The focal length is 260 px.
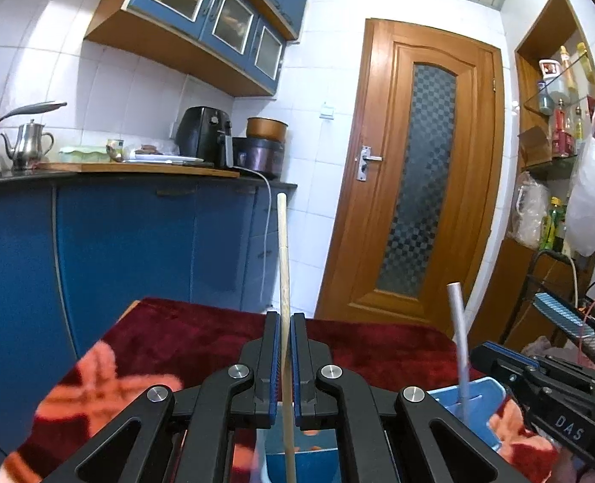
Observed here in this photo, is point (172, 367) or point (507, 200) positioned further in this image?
point (507, 200)

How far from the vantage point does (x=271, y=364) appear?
0.270 feet

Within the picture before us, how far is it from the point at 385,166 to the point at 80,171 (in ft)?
4.060

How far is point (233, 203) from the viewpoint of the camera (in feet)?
3.221

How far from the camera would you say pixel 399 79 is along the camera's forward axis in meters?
1.116

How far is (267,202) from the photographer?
1.252 meters

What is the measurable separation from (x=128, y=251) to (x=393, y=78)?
1400 mm

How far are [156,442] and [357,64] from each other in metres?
1.644

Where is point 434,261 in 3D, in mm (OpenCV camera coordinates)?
(723, 99, 1257)

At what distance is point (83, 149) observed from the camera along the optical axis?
0.645 metres

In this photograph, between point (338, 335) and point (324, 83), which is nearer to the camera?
point (338, 335)

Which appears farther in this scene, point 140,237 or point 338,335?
point 140,237

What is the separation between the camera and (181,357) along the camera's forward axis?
0.263 metres

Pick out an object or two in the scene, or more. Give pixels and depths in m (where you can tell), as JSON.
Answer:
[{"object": "wooden door", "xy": [416, 173], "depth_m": 1.207}, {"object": "wooden chopstick", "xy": [283, 266], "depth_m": 0.142}, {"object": "blue utensil holder", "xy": [482, 411], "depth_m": 0.146}, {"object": "grey stick", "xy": [459, 326]}]

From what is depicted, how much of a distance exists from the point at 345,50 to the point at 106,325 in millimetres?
1714

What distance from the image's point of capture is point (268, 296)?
5.160ft

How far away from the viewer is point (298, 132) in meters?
1.426

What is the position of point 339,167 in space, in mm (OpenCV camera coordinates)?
(228, -405, 1385)
